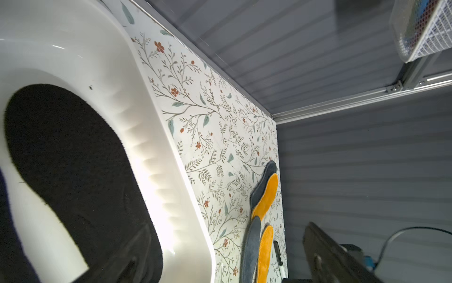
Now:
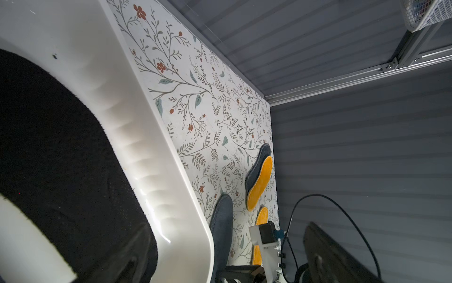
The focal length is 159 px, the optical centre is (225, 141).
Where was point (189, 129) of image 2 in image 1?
[197, 147]
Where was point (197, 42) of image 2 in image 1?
[207, 68]
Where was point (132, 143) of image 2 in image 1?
[146, 160]
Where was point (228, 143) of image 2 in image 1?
[233, 160]
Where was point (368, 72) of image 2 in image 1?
[373, 93]
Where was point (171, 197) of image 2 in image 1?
[178, 209]
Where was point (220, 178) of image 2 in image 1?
[225, 194]
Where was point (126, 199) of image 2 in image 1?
[138, 210]
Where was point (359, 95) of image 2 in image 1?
[365, 116]
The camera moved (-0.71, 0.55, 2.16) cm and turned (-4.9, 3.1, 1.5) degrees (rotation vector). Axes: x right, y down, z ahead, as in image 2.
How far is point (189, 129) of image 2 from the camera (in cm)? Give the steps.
Same point in image 1: (197, 147)
Lens distortion: small
Without the rotation = (197, 147) rotated by (4.9, -3.1, -1.5) degrees = (188, 134)
Shift in y = 134 - 129 = 5 px, too small to triangulate
Depth by eye ≈ 30.0 cm
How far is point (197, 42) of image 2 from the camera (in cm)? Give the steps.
Same point in image 1: (207, 68)
Lens distortion: small, but non-square pixels can throw off triangulation
Depth by eye ≈ 35.0 cm
